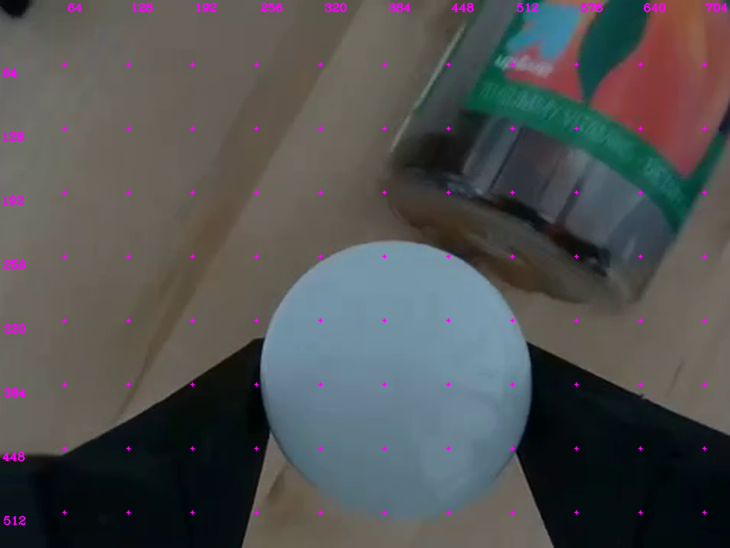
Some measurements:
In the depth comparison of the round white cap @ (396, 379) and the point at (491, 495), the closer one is the round white cap @ (396, 379).
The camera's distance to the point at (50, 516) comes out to 34 millimeters.
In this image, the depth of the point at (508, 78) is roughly 101 millimeters.
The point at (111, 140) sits 129 millimeters from the camera.
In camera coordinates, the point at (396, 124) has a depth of 144 millimeters.
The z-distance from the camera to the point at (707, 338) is 167 millimeters.
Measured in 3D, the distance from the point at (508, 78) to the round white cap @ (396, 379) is 64 millimeters.
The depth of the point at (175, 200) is 134 millimeters.
